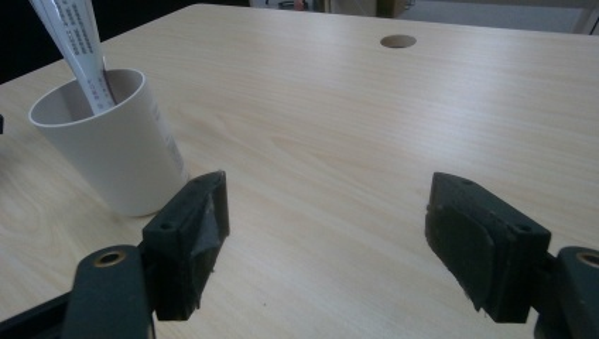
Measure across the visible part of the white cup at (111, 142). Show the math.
Physical size ≈ 7.1 cm
Opposite edges: (81, 171), (154, 103)
Size in pixels = sqrt((154 - 81)^2 + (171 - 103)^2) = 100 px
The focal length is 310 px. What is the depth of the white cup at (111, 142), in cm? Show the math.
Distance = focal length * physical size / size in pixels = 310 * 7.1 / 100 = 22.0 cm
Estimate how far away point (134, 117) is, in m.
0.21
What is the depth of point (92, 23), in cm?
20.8
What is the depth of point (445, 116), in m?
0.30
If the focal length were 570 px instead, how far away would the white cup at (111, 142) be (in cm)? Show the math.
Distance = focal length * physical size / size in pixels = 570 * 7.1 / 100 = 40.5 cm
